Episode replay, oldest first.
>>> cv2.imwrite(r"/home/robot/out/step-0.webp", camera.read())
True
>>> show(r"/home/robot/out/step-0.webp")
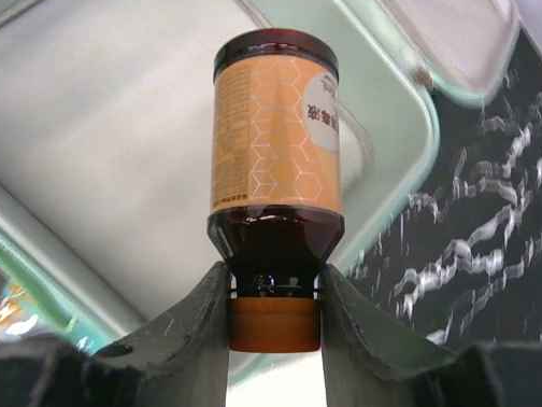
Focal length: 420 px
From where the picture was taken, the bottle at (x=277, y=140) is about 12.5 centimetres away.
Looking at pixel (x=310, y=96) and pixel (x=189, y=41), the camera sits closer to pixel (x=310, y=96).
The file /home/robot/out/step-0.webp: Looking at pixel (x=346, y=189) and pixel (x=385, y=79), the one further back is pixel (x=346, y=189).
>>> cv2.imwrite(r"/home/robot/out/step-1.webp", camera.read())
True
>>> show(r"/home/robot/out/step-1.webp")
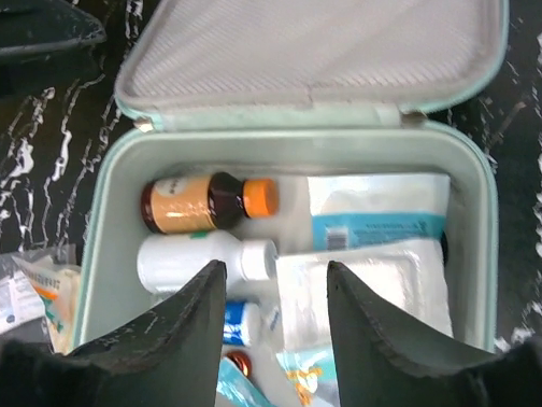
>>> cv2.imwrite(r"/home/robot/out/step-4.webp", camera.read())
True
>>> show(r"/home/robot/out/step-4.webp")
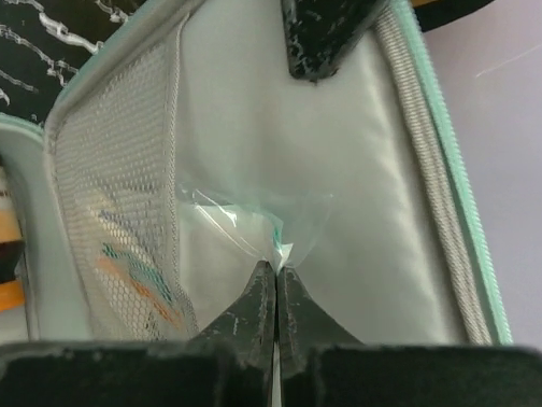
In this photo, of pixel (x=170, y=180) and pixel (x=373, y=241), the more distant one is pixel (x=170, y=180).
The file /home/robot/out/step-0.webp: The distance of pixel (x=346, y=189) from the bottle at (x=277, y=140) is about 20.1 centimetres.
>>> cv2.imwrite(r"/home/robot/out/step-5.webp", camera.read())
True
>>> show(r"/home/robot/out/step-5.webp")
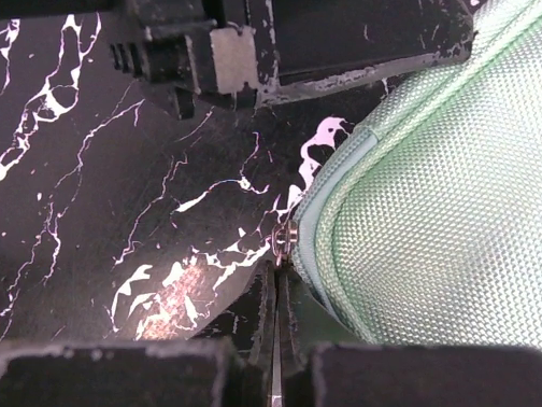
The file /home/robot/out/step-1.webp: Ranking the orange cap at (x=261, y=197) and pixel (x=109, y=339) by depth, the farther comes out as the orange cap at (x=261, y=197).
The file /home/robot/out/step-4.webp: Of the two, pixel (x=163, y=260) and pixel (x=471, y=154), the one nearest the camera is pixel (x=163, y=260).
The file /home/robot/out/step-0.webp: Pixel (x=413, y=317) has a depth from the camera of 33.0 centimetres.
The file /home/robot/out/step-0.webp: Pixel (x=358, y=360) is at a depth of 7.5 centimetres.
